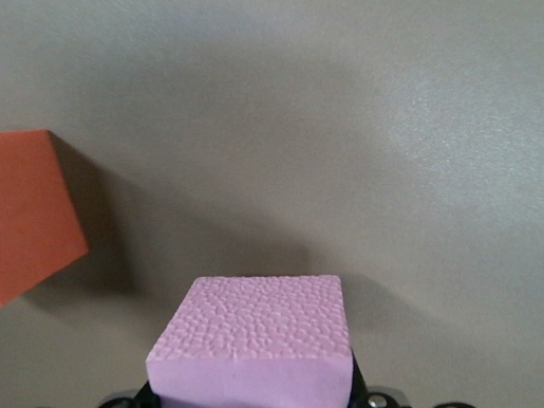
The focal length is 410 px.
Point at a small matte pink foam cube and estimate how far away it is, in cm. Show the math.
Pixel: (249, 364)
Endpoints: (148, 371), (352, 369)
Span in the image = √((352 - 148)² + (371 - 369)²) = 204 px
Actual span ≈ 6.0 cm
Distance = focal length × actual span / span in the image = 410 × 6.0 / 204 = 12.1 cm
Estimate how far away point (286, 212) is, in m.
0.19
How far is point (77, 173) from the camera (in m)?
0.19
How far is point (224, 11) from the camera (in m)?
0.17
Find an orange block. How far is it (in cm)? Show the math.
Pixel: (15, 232)
Endpoints: (6, 132), (19, 294)
Span in the image = √((19 - 6)² + (294 - 132)²) = 163 px
Actual span ≈ 6.6 cm
Distance = focal length × actual span / span in the image = 410 × 6.6 / 163 = 16.6 cm
